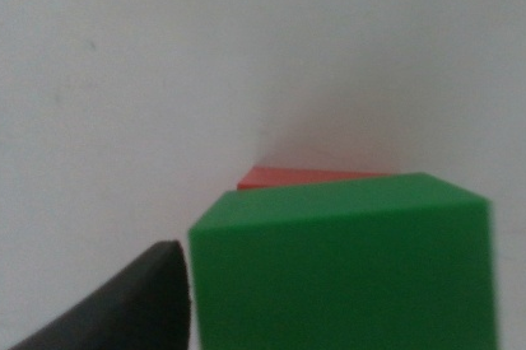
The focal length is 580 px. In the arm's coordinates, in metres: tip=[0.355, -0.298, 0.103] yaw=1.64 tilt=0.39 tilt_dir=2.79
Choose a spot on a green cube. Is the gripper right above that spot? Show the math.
Green cube: pixel (344, 274)
Going straight down, the gripper lands at: (369, 282)
Offset right in the image ≈ -0.007 m
Offset up in the image ≈ 0.005 m
Image right, in the arm's axes = (cos(yaw), sin(yaw)) = (cos(1.64), sin(1.64)) = (-0.069, 0.998)
Image up, in the arm's axes = (-sin(yaw), cos(yaw)) = (-0.998, -0.069)
Move = offset right * image right + offset up * image up = -0.007 * (-0.069, 0.998) + 0.005 * (-0.998, -0.069) = (-0.005, -0.007) m
New position = tip + move = (0.355, -0.298) + (-0.005, -0.007) = (0.350, -0.305) m
Length of the move = sqrt((-0.005)^2 + (-0.007)^2) = 0.009 m
Lined up (within 0.02 m)? 0.009 < 0.02, so yes
